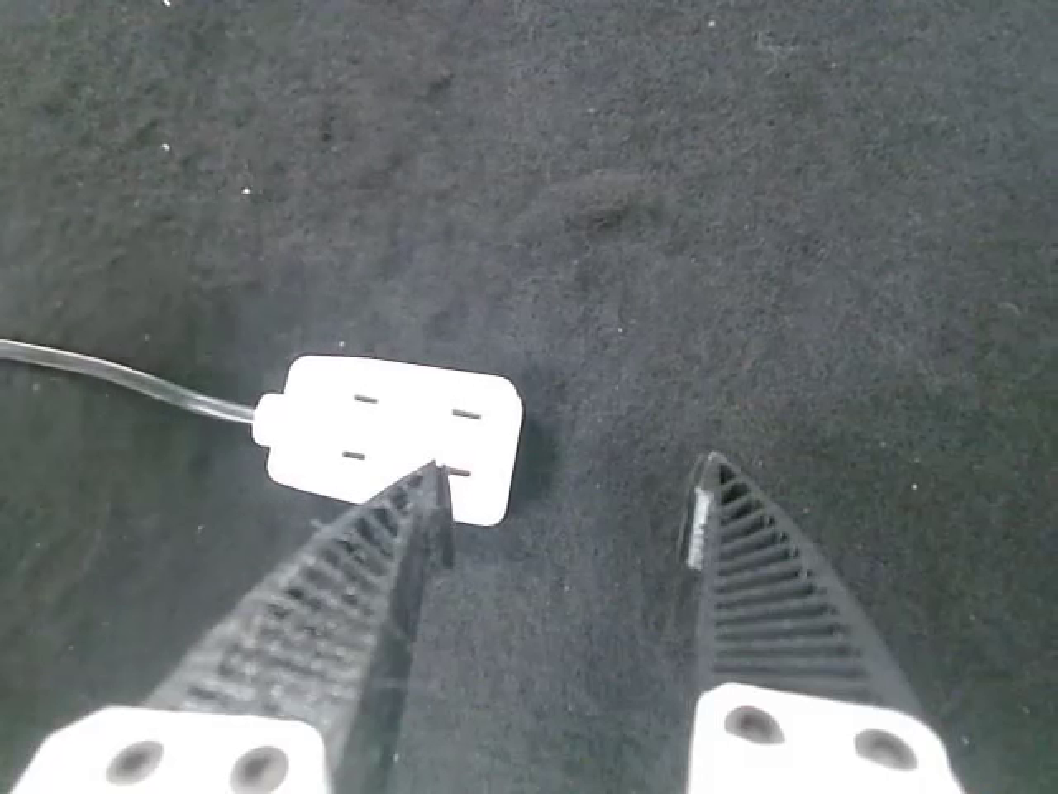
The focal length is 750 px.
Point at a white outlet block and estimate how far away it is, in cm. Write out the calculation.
Position in the image: (389, 434)
Endpoints: (256, 409), (517, 456)
Span in the image = sqrt((517 - 256)^2 + (456 - 409)^2) = 265 px
Physical span: about 5.8 cm
Distance from the camera = focal length * physical span / span in the image = 750 * 5.8 / 265 = 16.4 cm
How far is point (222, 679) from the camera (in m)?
0.084
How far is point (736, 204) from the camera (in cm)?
17.2
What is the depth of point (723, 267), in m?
0.169
